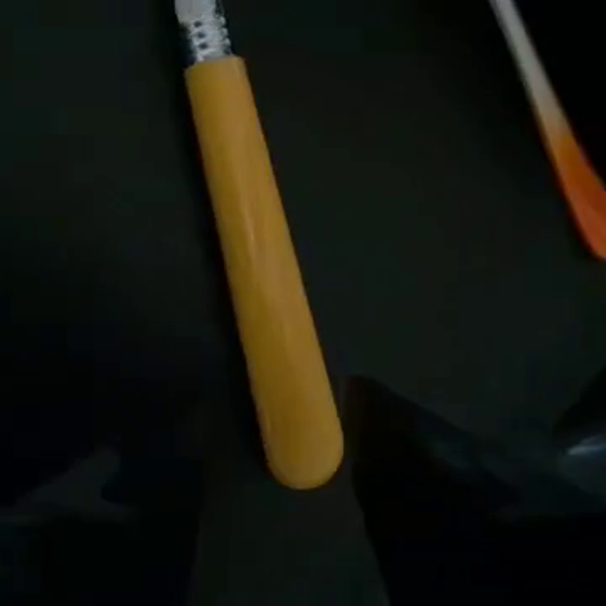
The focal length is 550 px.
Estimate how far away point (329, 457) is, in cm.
11.8
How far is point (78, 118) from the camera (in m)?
0.112
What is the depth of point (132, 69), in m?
0.116
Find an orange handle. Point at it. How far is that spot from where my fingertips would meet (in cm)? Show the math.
Where the fingertips would meet: at (283, 403), depth ≈ 11.0 cm
Orange handle: at (275, 327), depth ≈ 11.6 cm
Ahead = object depth - fingertip depth = 11.6 - 11.0 = 0.6 cm
Right of the fingertips ≈ -0.1 cm
Down from the fingertips ≈ -1.5 cm
Distance = sqrt(ahead^2 + right^2 + down^2) = sqrt(0.6^2 + (-0.1)^2 + (-1.5)^2) = 1.6 cm
